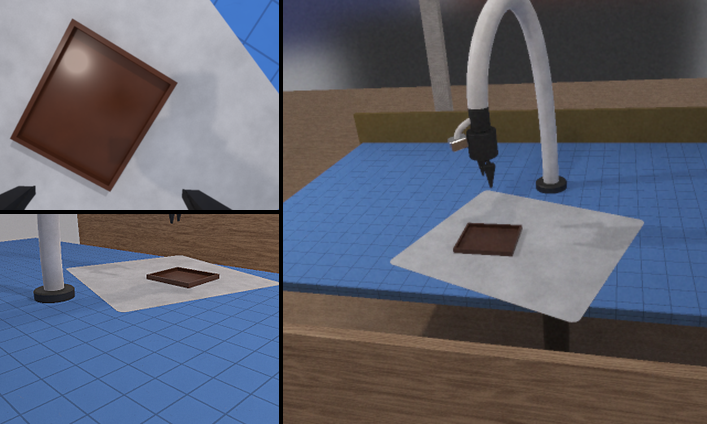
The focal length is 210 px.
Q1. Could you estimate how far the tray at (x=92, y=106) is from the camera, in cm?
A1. 23 cm

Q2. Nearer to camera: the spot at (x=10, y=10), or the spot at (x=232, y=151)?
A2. the spot at (x=10, y=10)

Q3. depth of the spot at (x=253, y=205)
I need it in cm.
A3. 27 cm

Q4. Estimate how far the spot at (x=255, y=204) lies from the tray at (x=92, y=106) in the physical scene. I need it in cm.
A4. 23 cm

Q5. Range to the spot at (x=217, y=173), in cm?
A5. 26 cm

